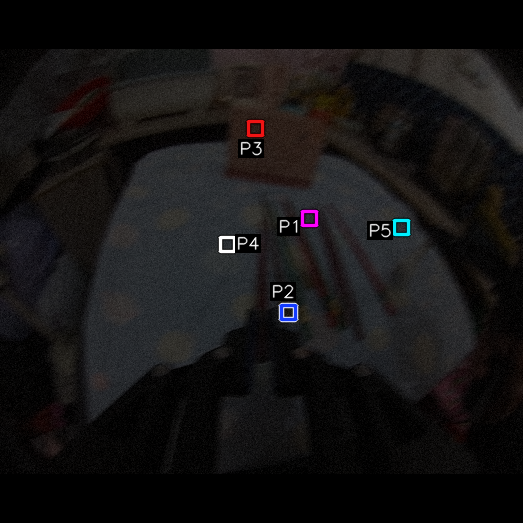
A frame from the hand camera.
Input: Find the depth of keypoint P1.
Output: 33.4 centimeters
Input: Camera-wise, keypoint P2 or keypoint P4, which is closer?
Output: keypoint P2
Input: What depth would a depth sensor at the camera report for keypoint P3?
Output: 30.2 centimeters
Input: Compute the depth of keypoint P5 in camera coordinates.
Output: 37.8 centimeters
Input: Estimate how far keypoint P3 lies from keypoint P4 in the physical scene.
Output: 21.9 centimeters
